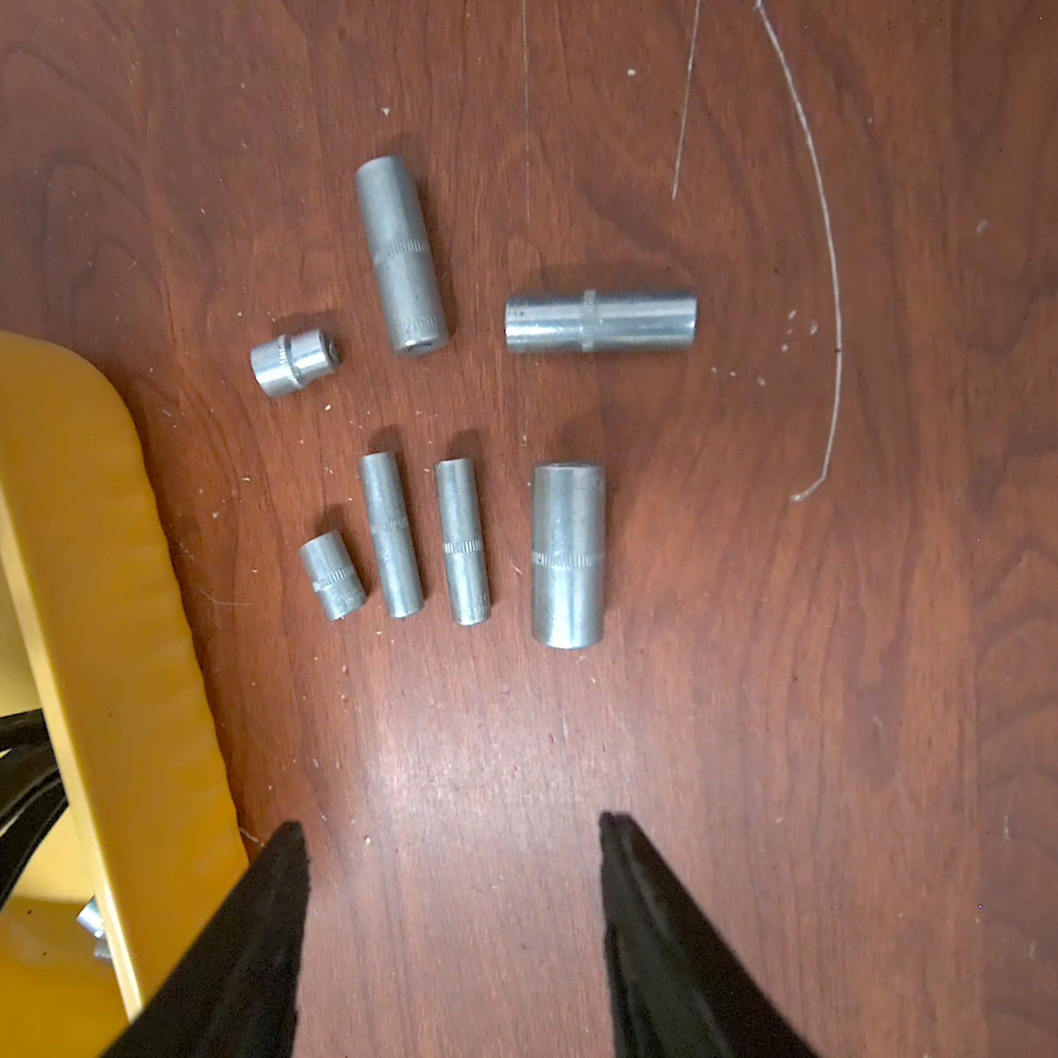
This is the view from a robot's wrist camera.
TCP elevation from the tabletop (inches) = 3.4
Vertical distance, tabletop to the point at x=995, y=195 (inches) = 0.0
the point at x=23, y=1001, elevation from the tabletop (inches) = 0.9
